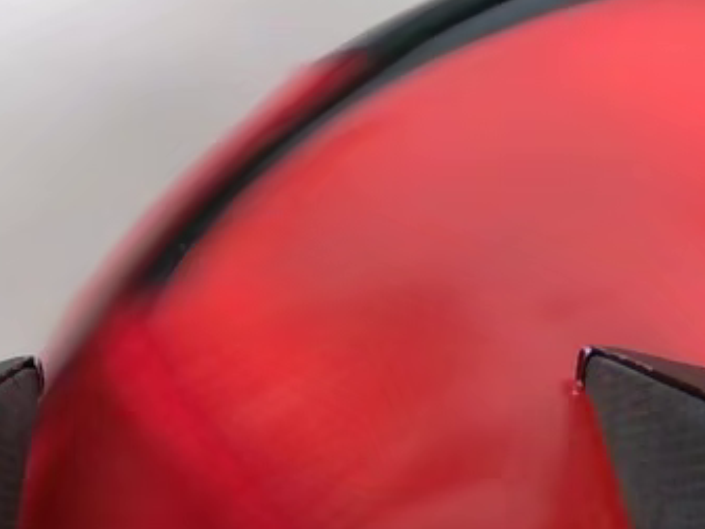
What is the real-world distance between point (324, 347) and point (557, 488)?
34 millimetres

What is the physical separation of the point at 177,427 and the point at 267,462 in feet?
0.042

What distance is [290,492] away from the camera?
10.3 cm

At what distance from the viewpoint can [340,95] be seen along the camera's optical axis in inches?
5.47

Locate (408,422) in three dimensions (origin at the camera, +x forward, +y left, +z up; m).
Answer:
(0.109, -0.007, -0.021)

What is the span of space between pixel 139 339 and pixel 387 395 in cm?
3.5

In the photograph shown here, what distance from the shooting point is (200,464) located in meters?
0.103

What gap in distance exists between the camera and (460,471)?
4.18 inches

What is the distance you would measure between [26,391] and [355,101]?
0.070 meters

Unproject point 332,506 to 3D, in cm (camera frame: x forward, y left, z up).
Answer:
(10.3, 0.3, -3.0)

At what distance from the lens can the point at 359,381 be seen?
0.111 meters

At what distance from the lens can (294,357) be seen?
0.112 metres

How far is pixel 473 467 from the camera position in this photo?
106mm

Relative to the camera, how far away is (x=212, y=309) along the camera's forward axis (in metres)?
0.115

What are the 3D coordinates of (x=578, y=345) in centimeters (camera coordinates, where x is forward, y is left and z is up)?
(11.2, -2.9, -1.1)

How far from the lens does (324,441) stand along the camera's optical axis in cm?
10.7
